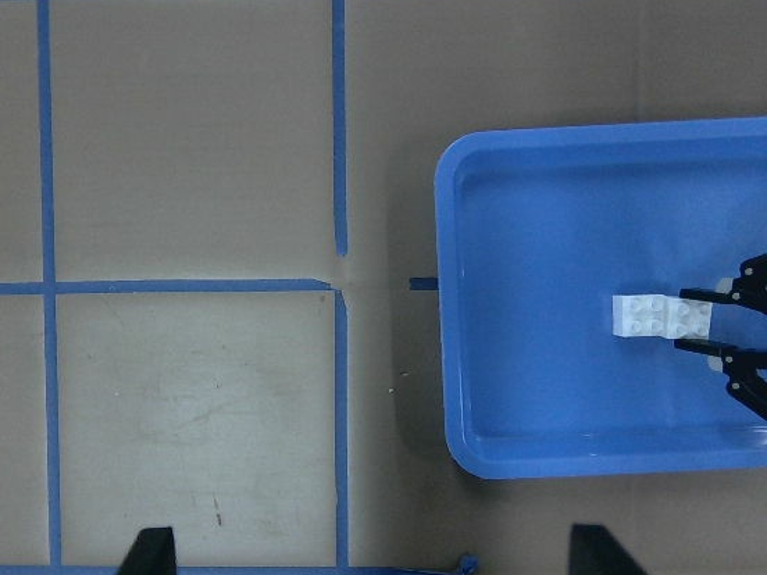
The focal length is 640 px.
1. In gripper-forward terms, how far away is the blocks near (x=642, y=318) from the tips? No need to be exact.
approx. 35 cm
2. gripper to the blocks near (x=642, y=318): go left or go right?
right
